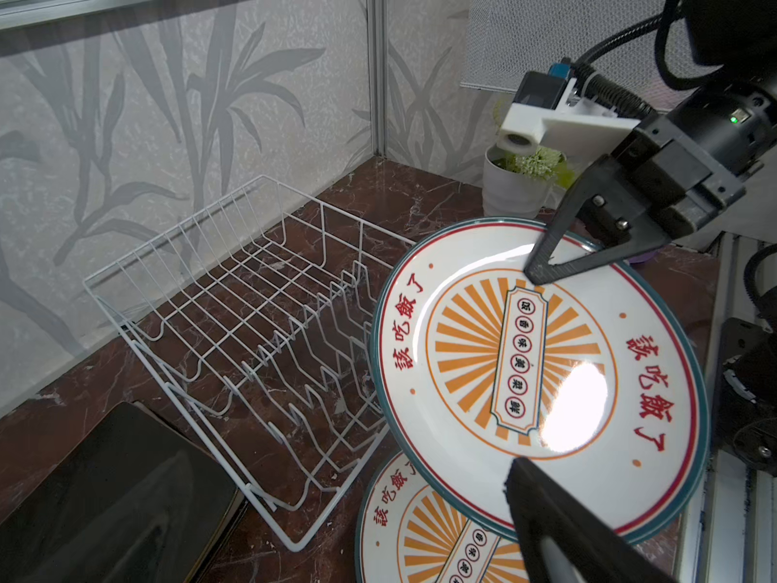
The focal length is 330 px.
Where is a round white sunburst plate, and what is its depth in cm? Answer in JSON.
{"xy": [539, 373], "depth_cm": 22.0}
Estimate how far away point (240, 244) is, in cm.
67.8
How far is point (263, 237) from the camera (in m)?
0.69
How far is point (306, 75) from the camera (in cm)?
68.4
